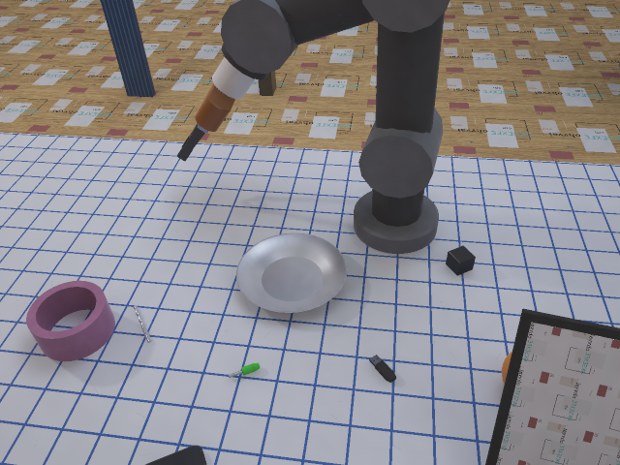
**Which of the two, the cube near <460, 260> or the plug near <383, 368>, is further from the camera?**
the cube

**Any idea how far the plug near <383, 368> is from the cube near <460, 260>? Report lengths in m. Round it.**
0.21 m

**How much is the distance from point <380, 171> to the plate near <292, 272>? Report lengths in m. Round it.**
0.20 m

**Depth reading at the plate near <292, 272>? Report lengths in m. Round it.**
0.80 m

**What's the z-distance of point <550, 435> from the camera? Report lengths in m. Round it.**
0.52 m

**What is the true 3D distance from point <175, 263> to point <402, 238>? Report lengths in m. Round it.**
0.35 m

